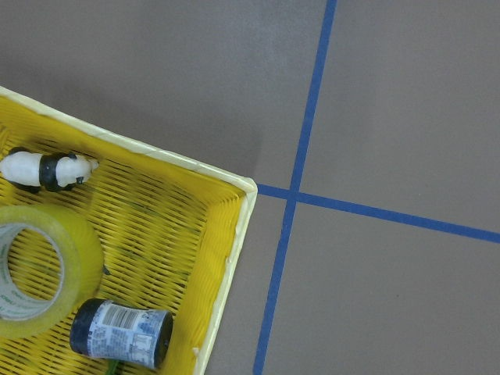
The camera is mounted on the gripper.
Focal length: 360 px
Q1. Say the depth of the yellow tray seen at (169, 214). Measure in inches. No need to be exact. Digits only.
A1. 14

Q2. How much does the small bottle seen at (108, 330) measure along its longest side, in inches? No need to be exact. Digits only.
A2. 3

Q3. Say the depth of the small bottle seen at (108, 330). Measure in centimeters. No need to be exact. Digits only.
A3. 31

